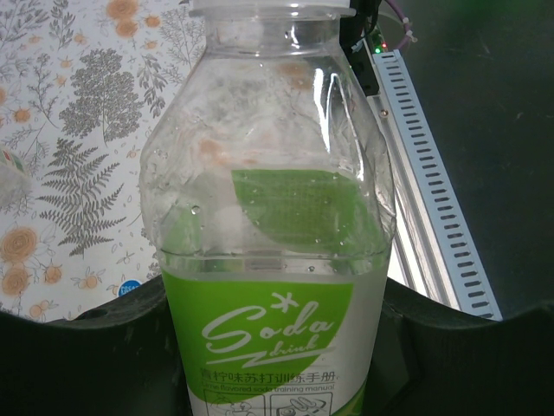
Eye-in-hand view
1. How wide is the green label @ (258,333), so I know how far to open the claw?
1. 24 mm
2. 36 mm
2
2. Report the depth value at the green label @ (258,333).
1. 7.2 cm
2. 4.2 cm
1
